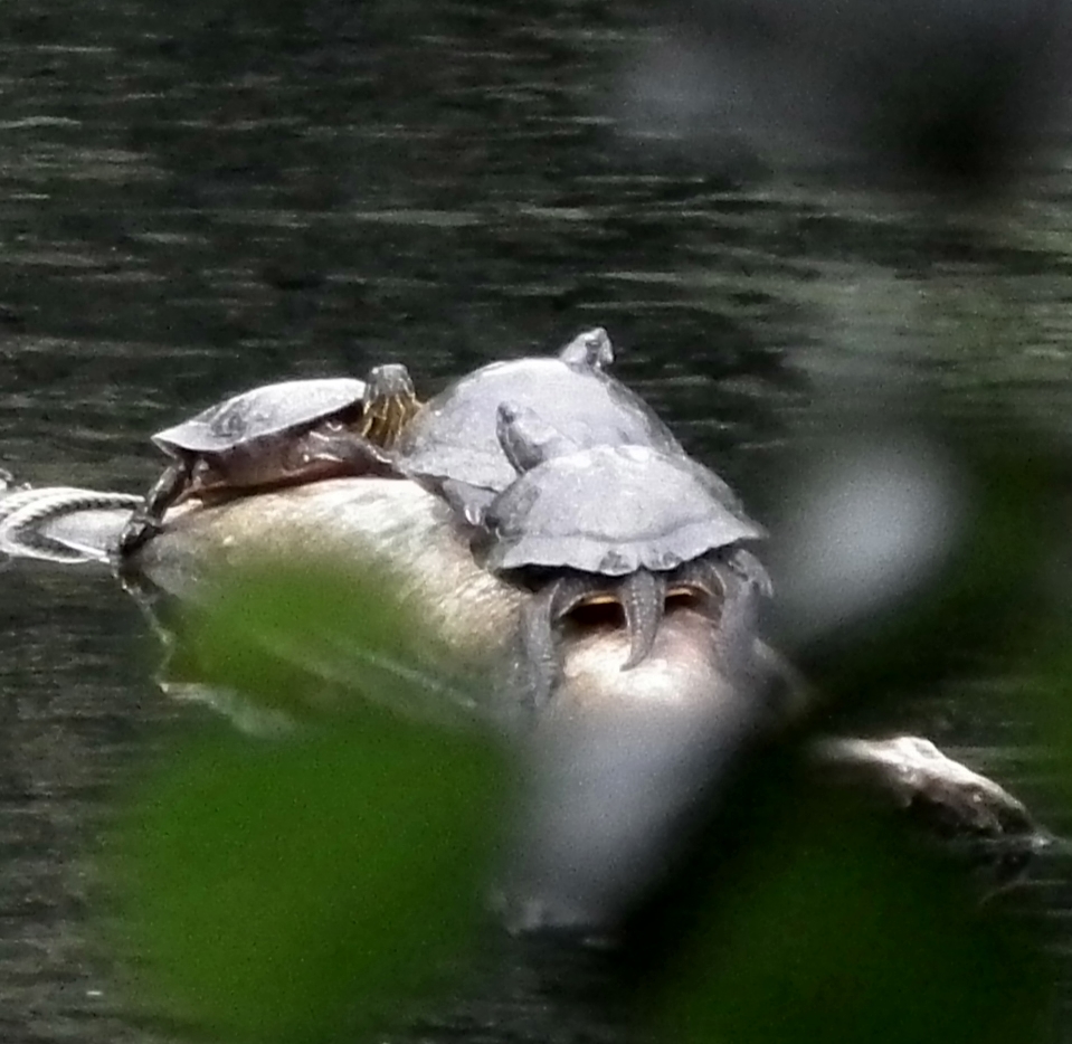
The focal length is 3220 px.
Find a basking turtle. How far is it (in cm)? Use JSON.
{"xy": [278, 440], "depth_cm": 194.5}
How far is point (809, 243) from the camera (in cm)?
78.5
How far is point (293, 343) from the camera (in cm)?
242.2
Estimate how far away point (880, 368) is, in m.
0.776
